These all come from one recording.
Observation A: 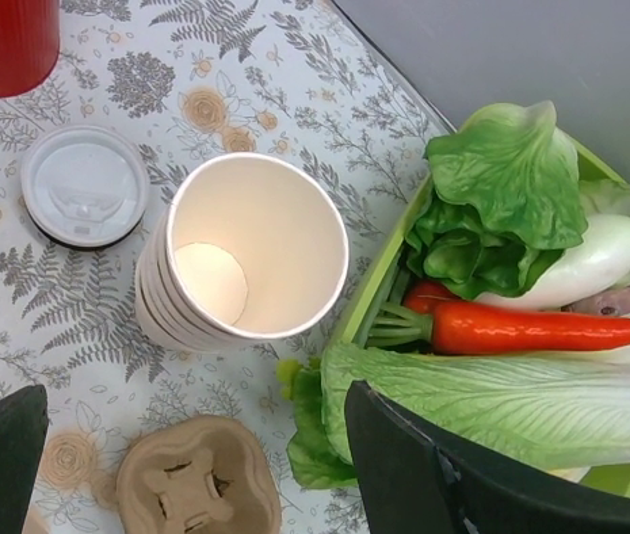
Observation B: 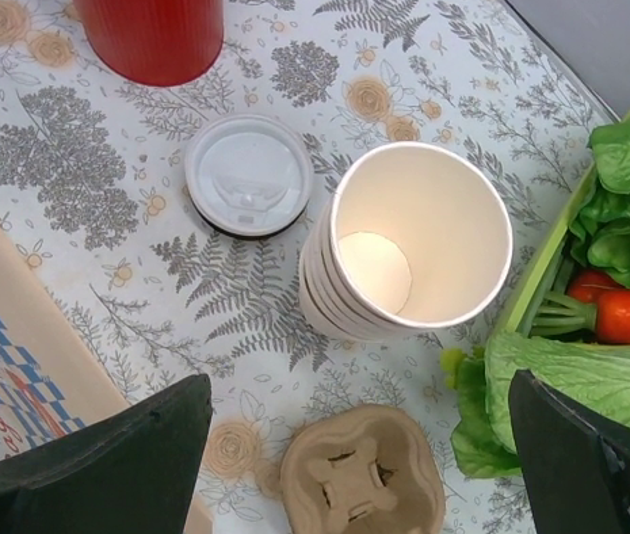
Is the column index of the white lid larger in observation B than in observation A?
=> Yes.
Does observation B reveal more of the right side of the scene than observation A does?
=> No.
